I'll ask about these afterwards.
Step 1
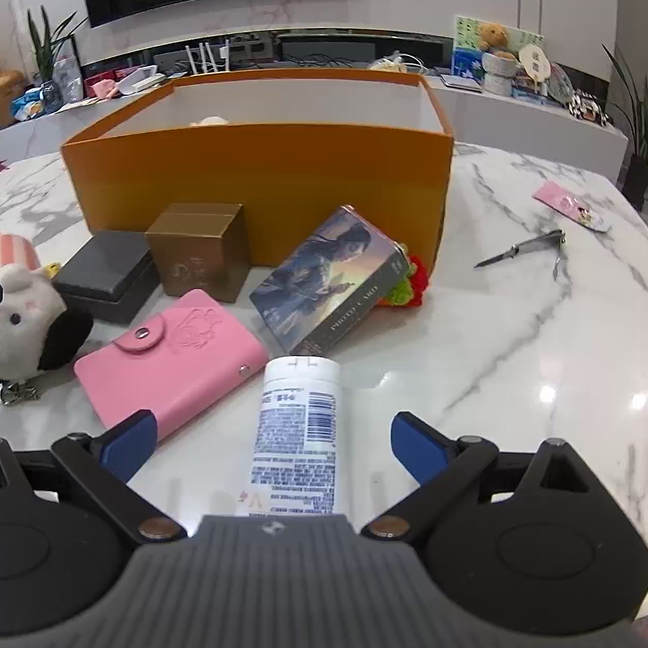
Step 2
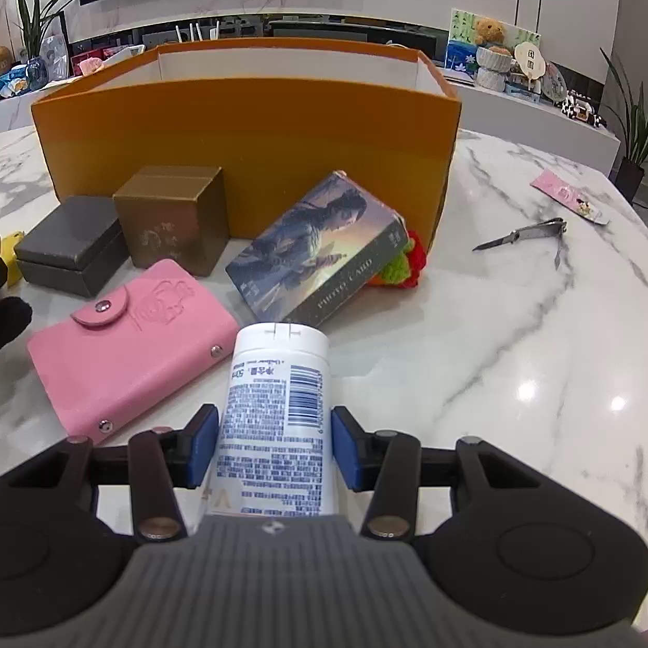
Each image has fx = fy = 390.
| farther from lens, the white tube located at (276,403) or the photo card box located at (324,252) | The photo card box |
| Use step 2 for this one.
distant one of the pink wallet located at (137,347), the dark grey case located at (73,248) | The dark grey case |
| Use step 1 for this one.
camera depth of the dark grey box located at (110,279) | 259 millimetres |
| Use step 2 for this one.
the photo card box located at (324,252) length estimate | 86 millimetres |
